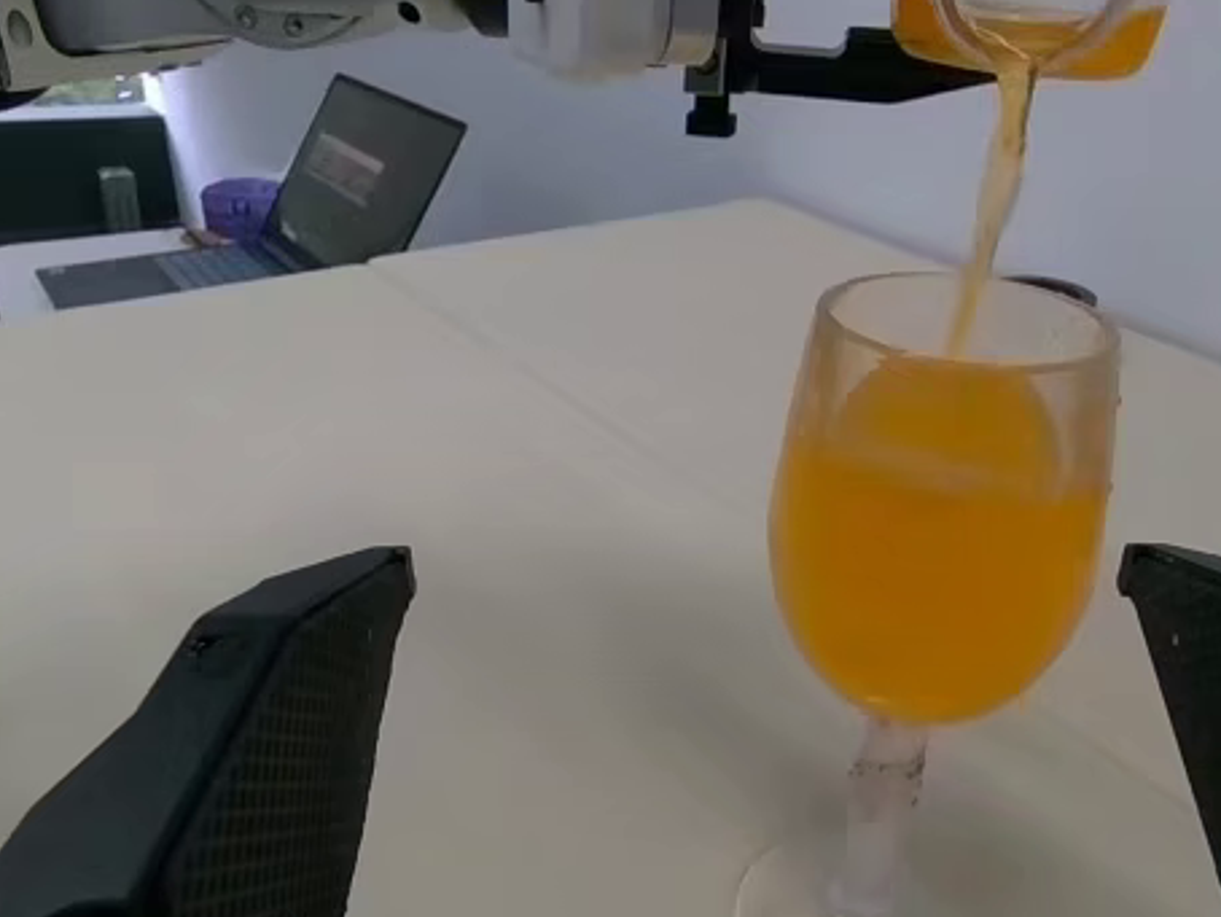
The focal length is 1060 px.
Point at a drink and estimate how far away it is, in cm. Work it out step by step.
Pixel: (934, 539)
Edge pixels: (772, 513), (1093, 567)
Size in pixels = √((1093 - 772)² + (567 - 513)²) = 326 px
Real size ≈ 6.0 cm
Distance from the camera = focal length × real size / size in pixels = 1060 × 6.0 / 326 = 19.5 cm
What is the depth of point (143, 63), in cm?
23.8
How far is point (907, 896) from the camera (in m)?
0.28
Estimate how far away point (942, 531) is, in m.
0.18
